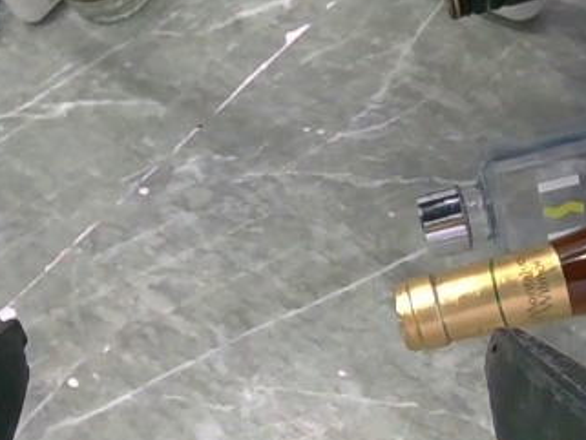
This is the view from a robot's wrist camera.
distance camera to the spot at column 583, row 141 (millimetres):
365
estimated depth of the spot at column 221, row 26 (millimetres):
625
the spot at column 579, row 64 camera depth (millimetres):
518
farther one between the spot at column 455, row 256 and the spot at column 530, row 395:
spot at column 455, row 256
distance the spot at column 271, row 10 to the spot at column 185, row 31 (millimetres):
71
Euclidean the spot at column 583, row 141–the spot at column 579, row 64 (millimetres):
174
